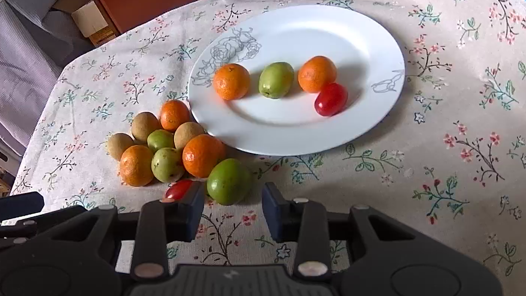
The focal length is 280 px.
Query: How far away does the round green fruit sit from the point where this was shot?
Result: 181 mm.
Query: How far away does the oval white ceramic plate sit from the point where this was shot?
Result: 198 mm.
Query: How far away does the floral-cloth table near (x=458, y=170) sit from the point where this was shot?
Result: 145 mm.
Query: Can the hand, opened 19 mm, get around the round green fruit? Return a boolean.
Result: False
